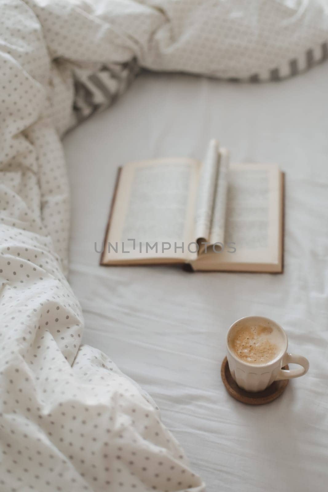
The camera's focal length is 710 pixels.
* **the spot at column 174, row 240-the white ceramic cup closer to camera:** white ceramic cup
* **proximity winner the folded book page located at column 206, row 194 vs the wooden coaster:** wooden coaster
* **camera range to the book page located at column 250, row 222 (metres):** 1.13
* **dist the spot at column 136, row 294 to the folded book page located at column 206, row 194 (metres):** 0.19
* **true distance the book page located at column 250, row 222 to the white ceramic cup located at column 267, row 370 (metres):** 0.30
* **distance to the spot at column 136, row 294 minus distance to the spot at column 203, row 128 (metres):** -0.20
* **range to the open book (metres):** 1.10
